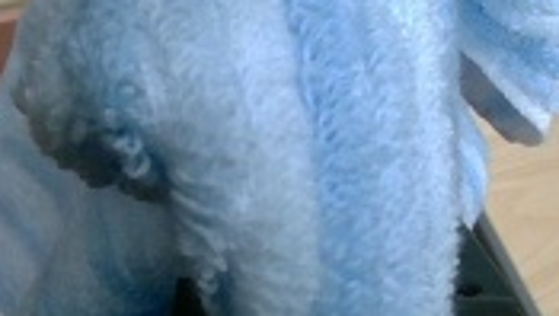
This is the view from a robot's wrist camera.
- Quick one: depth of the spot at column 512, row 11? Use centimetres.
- Depth: 9.6 centimetres.
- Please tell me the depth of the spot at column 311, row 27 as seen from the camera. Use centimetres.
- It's roughly 6.7 centimetres from the lens.
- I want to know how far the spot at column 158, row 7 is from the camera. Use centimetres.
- Maybe 6.8 centimetres.
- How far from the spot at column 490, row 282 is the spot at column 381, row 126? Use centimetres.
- It's about 3.4 centimetres.
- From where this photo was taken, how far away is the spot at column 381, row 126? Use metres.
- It's about 0.068 metres away.
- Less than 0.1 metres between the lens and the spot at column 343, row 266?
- Yes.
